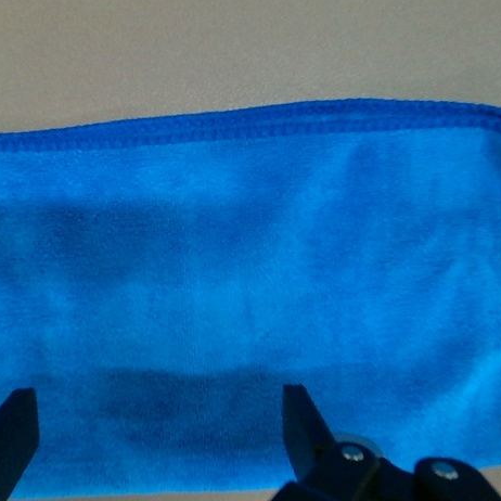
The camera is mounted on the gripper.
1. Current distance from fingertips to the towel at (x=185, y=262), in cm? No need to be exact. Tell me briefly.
The separation between the fingertips and the towel at (x=185, y=262) measures 5 centimetres.
